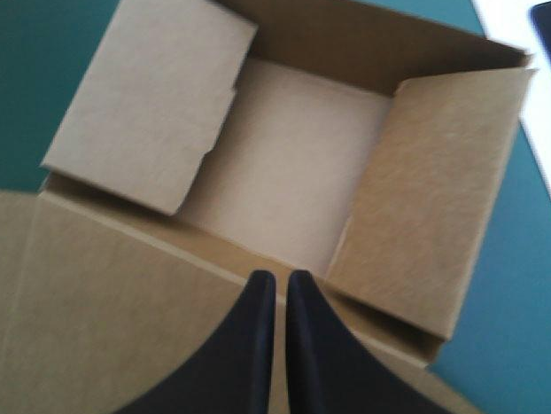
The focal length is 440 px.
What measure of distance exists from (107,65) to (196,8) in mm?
83

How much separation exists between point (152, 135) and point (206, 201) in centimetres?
8.4

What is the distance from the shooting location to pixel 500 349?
33.7 cm

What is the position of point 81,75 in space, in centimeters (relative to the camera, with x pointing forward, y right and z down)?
(44.0, -19.6, -13.3)

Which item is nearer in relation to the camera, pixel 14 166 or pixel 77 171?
pixel 77 171

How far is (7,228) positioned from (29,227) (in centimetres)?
2.1

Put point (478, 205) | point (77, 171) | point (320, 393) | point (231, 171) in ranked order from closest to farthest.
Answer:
point (320, 393) < point (478, 205) < point (77, 171) < point (231, 171)

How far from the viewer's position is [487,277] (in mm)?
348

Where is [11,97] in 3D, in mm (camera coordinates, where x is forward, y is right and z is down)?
(448, -271, -112)

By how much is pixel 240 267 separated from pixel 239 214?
0.087 meters

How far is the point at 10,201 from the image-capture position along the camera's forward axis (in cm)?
32.7

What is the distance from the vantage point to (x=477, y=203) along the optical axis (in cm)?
25.4

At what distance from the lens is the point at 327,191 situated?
14.85 inches

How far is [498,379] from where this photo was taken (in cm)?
33.4

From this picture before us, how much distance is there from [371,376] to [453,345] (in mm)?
305

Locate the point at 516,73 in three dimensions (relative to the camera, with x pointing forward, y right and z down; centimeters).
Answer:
(26.7, 14.8, -8.2)

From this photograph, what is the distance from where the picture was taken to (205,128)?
13.60 inches

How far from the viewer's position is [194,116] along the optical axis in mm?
343

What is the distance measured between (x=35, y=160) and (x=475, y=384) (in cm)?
43.2

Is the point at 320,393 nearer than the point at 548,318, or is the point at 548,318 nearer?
the point at 320,393

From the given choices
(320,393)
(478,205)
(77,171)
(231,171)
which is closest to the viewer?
(320,393)

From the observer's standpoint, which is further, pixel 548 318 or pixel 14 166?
pixel 14 166

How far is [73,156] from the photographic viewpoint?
319 millimetres
